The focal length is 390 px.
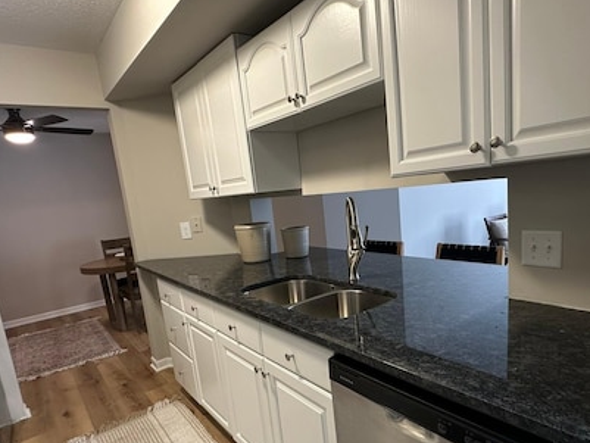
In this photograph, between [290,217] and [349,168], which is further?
[290,217]

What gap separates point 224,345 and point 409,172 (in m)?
1.21

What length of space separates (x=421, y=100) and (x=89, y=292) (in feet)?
18.5

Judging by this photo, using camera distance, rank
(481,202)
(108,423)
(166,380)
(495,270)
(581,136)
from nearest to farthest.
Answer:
(581,136), (495,270), (108,423), (166,380), (481,202)

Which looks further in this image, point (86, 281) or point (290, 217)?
point (86, 281)

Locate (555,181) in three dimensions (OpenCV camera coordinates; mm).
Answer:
(800, -117, 1146)

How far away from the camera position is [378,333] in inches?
44.1

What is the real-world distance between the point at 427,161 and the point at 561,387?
718mm

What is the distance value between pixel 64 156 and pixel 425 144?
5.60m

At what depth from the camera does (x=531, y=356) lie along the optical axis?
869 millimetres

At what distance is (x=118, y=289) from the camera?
4.58 metres

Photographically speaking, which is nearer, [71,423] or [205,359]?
[205,359]

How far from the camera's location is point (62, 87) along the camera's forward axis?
3013 mm

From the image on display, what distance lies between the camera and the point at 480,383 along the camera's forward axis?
0.77 metres

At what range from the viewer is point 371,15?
1.33 metres

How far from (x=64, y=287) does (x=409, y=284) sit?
208 inches

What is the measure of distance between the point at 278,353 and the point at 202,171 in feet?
5.33

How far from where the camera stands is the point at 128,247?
4942 millimetres

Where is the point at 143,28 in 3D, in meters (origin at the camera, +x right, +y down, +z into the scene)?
(-0.74, -0.95, 2.15)

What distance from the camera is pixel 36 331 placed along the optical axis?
4.76 m

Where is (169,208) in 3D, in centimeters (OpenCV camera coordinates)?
(-100, -8, 329)

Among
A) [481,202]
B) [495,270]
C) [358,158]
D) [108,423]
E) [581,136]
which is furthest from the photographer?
[481,202]

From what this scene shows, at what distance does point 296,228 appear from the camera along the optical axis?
2.61 meters
